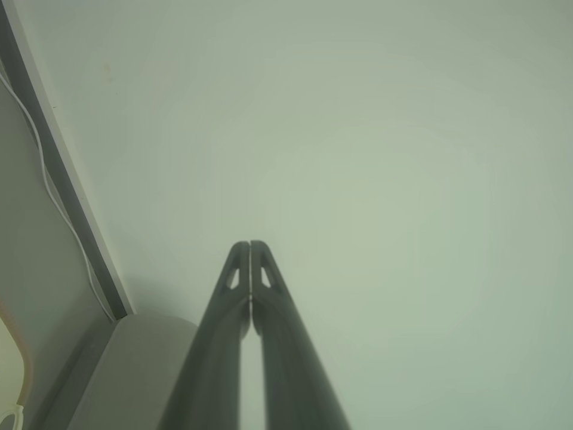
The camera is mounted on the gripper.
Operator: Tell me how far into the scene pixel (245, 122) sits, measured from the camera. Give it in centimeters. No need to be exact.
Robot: 62 centimeters.
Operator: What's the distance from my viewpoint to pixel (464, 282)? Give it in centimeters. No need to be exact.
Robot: 85 centimeters.
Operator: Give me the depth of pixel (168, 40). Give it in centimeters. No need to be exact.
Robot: 54 centimeters.
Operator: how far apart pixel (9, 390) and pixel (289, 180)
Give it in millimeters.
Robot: 625 millimeters.
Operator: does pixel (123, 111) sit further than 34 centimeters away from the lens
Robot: Yes.
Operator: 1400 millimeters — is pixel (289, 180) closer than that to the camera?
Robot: Yes.
